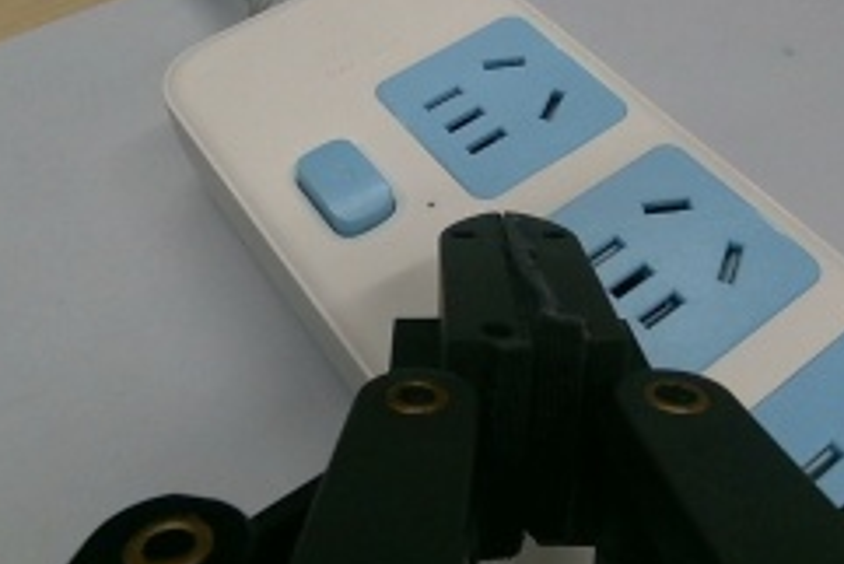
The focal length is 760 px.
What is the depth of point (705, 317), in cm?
11.1
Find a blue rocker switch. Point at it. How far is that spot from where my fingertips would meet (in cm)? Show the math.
Where the fingertips would meet: pixel (513, 327), depth ≈ 11.4 cm
Blue rocker switch: pixel (344, 183), depth ≈ 12.6 cm
Forward = object depth − fingertip depth = 12.6 − 11.4 = 1.2 cm
Right of the fingertips ≈ -2.7 cm
Down from the fingertips ≈ -2.3 cm
Total distance = √(forward² + right² + down²) = √(1.2² + (-2.7)² + (-2.3)²) = 3.7 cm
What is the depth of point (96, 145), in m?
0.174
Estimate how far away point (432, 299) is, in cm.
11.2
